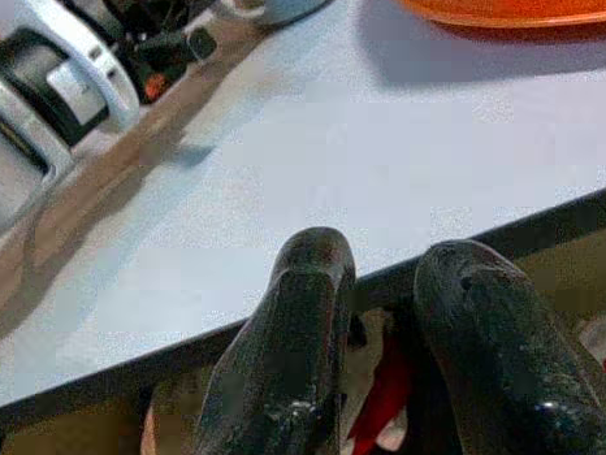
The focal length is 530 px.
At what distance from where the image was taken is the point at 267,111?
0.896 feet

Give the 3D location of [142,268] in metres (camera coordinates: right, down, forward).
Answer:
(-0.074, 0.019, 0.252)

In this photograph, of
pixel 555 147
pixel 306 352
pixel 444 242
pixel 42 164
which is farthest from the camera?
pixel 42 164

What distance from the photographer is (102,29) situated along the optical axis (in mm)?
248

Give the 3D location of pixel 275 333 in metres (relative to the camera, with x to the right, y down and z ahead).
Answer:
(-0.003, 0.013, 0.066)

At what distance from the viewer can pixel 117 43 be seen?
0.820 feet

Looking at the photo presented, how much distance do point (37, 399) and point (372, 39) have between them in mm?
225

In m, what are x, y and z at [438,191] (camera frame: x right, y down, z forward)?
(0.048, -0.013, 0.181)

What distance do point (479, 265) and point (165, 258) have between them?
191 millimetres

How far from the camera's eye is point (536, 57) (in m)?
0.195

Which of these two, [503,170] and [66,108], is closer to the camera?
[503,170]

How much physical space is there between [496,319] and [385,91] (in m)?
0.183

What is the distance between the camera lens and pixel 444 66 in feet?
0.728

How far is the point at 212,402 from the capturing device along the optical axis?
6.3 cm

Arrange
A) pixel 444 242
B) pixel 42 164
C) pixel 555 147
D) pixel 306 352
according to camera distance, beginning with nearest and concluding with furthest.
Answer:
pixel 306 352, pixel 444 242, pixel 555 147, pixel 42 164

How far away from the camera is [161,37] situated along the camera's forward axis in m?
0.251

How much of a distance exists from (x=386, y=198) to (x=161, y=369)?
10.9 centimetres

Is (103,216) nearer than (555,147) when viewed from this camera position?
No

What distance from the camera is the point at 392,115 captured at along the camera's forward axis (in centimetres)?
22.0

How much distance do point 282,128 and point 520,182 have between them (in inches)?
4.95

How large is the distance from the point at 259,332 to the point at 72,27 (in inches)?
8.55

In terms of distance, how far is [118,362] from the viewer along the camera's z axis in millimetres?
213

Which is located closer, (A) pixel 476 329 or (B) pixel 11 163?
(A) pixel 476 329
